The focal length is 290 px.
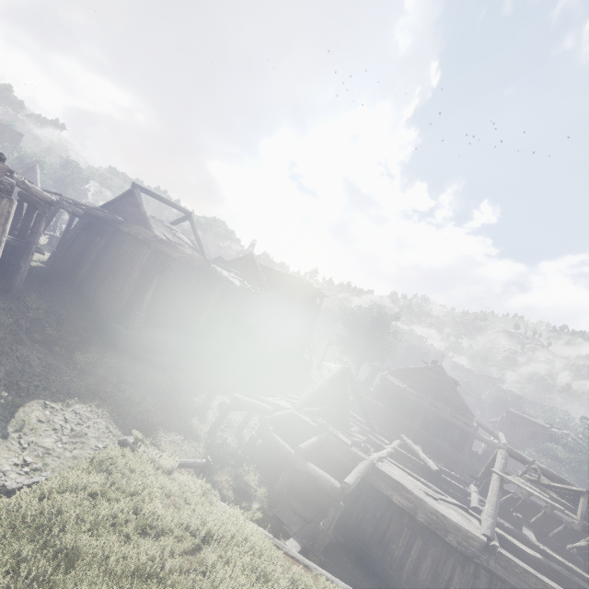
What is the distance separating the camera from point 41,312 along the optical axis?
15148mm

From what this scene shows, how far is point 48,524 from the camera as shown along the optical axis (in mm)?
4449

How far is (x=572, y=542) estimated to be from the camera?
595 inches

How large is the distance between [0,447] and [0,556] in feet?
21.3

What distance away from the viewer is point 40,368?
492 inches

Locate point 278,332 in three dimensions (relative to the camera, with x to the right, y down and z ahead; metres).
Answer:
(-1.64, 3.89, 30.03)

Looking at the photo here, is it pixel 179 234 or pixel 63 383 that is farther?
pixel 179 234

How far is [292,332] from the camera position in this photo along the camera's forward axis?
1441 inches

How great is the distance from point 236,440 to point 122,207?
729 inches

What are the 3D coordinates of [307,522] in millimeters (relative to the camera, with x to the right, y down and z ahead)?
(545, 9299, 12023)

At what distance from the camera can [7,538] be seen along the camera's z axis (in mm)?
4035

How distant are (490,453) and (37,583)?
114ft

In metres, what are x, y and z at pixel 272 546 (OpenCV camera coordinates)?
(-0.46, 5.38, 6.29)

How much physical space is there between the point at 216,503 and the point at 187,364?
562 inches

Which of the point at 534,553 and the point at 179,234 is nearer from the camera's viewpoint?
the point at 534,553

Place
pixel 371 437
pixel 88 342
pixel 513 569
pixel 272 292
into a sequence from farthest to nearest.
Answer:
pixel 272 292
pixel 371 437
pixel 88 342
pixel 513 569

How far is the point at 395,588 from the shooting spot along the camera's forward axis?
36.3 feet

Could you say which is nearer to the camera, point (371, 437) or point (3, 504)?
point (3, 504)

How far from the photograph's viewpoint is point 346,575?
10.6 m

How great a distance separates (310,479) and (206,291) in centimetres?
1668

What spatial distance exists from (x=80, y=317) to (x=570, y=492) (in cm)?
2618

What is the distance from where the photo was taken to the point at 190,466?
9.31 metres

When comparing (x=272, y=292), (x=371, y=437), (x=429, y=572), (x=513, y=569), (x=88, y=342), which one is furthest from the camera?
(x=272, y=292)
